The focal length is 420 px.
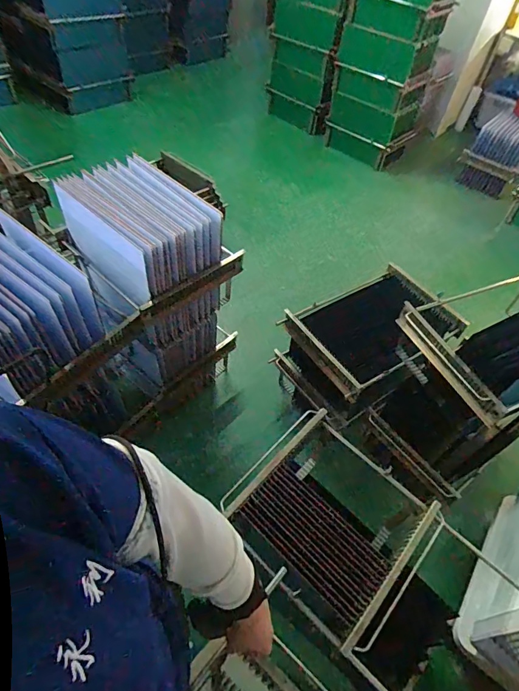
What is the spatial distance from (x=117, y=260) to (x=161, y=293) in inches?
10.07

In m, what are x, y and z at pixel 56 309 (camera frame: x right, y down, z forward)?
(-0.579, -0.103, 1.200)

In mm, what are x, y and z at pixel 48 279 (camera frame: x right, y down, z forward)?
(-580, -183, 1159)

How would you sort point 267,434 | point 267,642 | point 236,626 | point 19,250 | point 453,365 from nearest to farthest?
1. point 236,626
2. point 267,642
3. point 19,250
4. point 453,365
5. point 267,434

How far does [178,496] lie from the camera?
40.9 cm

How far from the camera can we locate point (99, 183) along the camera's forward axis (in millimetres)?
1332

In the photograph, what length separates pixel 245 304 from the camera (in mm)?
2376

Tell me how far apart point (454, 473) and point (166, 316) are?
1.14 m

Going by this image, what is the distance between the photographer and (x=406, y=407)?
1.57 m

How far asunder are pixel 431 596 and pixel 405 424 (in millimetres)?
573

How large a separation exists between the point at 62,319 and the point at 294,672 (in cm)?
101.9

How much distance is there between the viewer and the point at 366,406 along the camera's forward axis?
5.366ft

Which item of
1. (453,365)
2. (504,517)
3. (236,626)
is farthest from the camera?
(504,517)

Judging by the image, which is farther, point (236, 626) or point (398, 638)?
point (398, 638)

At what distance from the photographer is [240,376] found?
73.46 inches

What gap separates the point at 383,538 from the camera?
1.18 meters

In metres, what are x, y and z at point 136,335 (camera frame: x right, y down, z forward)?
(-0.374, -0.030, 1.281)

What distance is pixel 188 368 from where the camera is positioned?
166.1 cm

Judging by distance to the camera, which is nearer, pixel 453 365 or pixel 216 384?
pixel 453 365

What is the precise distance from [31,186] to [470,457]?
1895 mm

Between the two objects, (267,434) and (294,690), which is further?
(267,434)

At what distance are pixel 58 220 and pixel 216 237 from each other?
33.46 inches

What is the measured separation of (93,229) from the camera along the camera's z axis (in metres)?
1.35
